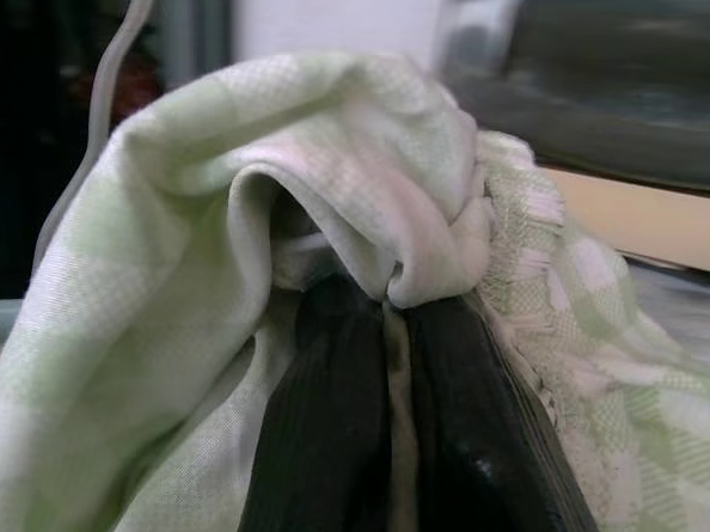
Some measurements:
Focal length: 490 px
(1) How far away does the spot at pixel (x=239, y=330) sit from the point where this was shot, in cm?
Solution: 8.0
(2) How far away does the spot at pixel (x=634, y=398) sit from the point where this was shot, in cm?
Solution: 10.1
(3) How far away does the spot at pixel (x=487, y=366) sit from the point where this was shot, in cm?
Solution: 6.4
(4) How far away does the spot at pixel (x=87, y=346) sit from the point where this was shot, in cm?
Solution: 6.7
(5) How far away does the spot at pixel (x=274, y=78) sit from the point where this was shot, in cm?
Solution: 6.3
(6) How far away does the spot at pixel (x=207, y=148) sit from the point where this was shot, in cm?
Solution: 6.6
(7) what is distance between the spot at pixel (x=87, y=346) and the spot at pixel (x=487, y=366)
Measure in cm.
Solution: 5.5
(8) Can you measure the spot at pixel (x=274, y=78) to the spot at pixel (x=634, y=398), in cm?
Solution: 9.4
